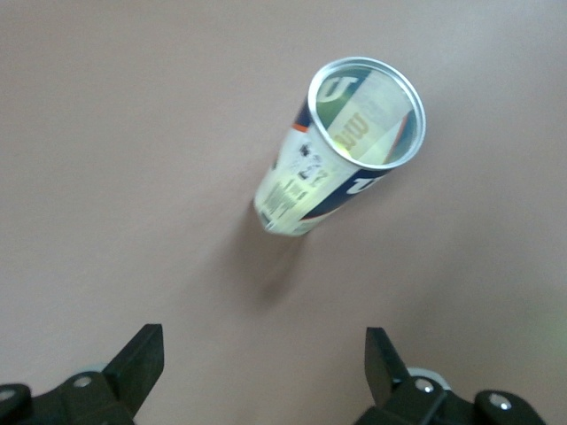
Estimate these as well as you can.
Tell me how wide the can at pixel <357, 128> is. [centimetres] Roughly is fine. About 7 centimetres.
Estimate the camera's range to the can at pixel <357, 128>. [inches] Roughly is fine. Roughly 11 inches.
